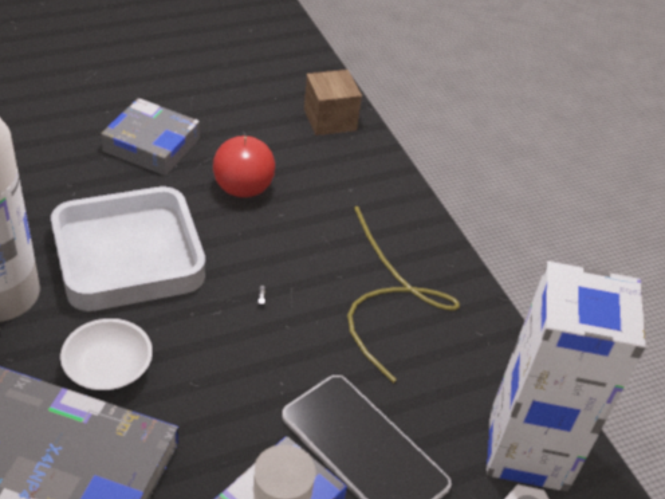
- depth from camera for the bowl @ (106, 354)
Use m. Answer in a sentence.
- I'd estimate 0.863 meters.
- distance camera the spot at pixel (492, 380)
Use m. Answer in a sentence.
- It's 0.891 meters away.
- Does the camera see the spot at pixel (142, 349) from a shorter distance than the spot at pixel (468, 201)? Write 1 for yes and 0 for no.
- 1
